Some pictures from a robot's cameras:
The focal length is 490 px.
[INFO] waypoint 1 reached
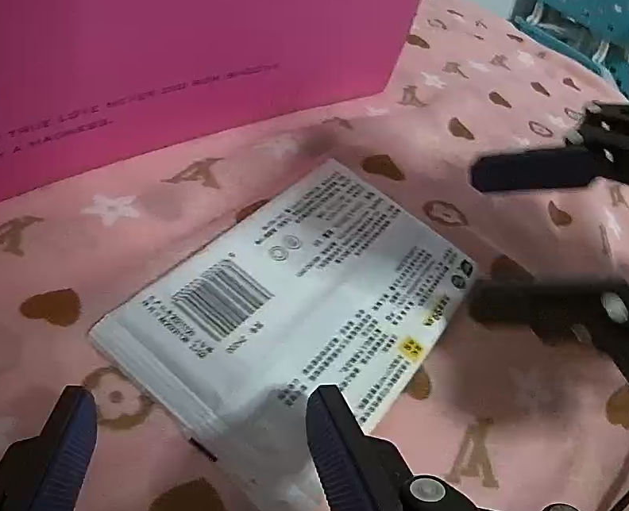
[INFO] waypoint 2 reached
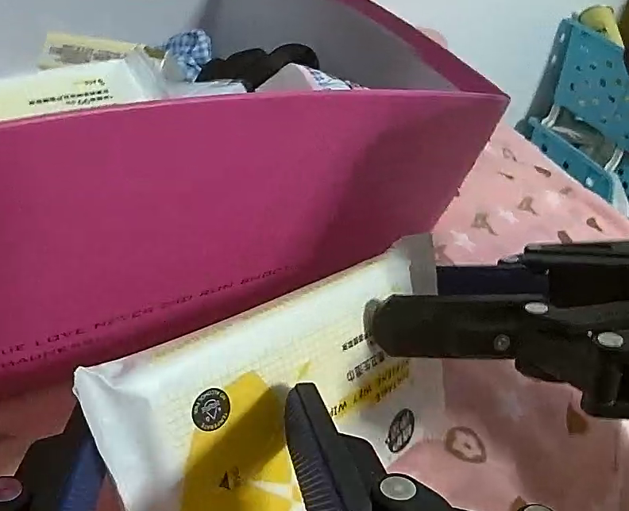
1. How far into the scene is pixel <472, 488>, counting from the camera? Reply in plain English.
The camera is separated from pixel <472, 488> by 17.4 cm.
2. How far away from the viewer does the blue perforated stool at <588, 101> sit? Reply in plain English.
Looking through the camera, the blue perforated stool at <588, 101> is about 78.3 cm away.
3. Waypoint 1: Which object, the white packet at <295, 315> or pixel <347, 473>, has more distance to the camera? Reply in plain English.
Measured from the camera, the farther of the white packet at <295, 315> and pixel <347, 473> is the white packet at <295, 315>.
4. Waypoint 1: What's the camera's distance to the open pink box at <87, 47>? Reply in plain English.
The open pink box at <87, 47> has a depth from the camera of 14.1 cm.
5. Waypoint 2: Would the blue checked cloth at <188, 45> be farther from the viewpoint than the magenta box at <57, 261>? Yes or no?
yes
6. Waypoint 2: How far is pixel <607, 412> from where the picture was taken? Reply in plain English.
Looking through the camera, pixel <607, 412> is about 10.2 cm away.
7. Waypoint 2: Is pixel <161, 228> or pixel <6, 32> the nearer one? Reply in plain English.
Depth-wise, of pixel <161, 228> and pixel <6, 32>, the nearer is pixel <161, 228>.
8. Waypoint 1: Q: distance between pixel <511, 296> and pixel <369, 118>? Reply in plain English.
distance from pixel <511, 296> to pixel <369, 118> is roughly 14.4 cm
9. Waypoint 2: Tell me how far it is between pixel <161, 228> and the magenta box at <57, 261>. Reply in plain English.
The Euclidean distance from pixel <161, 228> to the magenta box at <57, 261> measures 2.9 cm.
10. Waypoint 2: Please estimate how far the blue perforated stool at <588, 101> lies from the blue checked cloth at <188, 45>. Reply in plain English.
Taking depth into account, the blue perforated stool at <588, 101> and the blue checked cloth at <188, 45> are 78.6 cm apart.
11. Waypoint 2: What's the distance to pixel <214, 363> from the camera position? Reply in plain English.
The z-distance from the camera to pixel <214, 363> is 10.9 cm.
